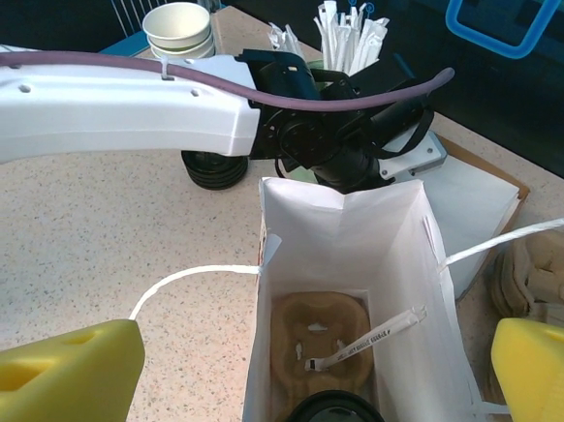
> Which piece, left or right, would the brown pulp cup carrier located at (291, 319) land in if the picture were sliced top to bottom at a point between the brown pulp cup carrier located at (291, 319) and the white wrapped stick located at (383, 331)?
left
> Which side of centre, right or left, is the only one the white wrapped stick located at (383, 331) is absent from?
left
